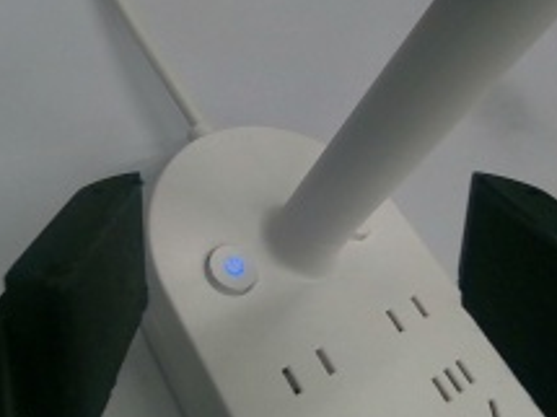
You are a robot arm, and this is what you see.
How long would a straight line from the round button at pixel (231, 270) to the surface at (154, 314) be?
0.027 m.
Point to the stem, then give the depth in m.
(405, 112), 0.130 m
